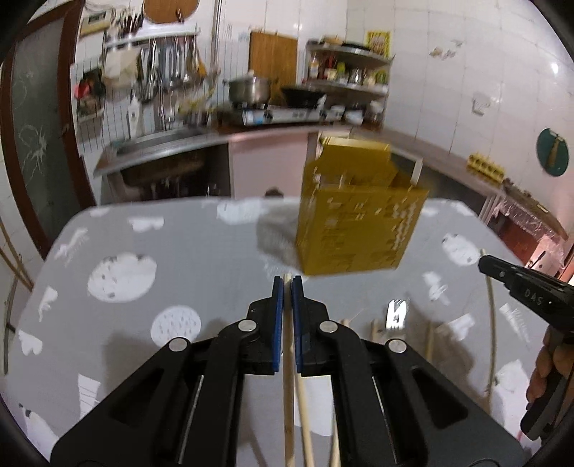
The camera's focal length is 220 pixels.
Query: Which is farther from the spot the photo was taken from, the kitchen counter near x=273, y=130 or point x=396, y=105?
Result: point x=396, y=105
